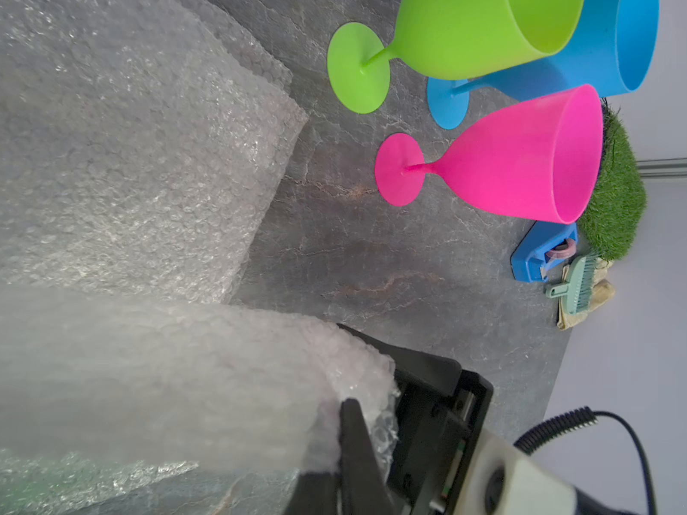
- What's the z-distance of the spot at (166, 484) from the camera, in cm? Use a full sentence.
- From where the picture was taken, the spot at (166, 484) is about 23.8 cm away.
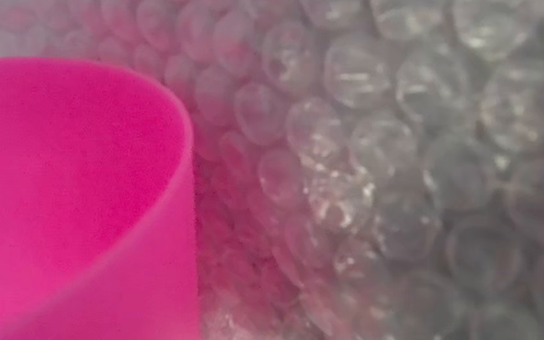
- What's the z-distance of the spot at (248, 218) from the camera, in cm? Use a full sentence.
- From where the picture was taken, the spot at (248, 218) is about 9.2 cm away.
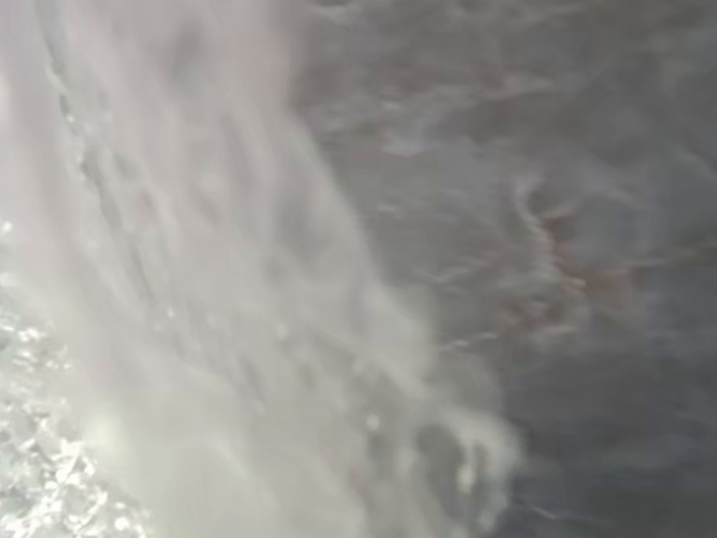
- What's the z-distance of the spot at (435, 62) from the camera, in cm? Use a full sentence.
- From where the picture was taken, the spot at (435, 62) is about 9.4 cm away.
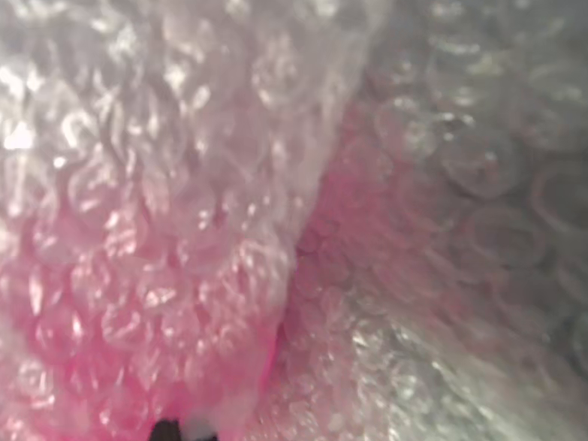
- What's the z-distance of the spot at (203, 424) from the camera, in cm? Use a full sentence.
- From where the picture was taken, the spot at (203, 424) is about 11.9 cm away.
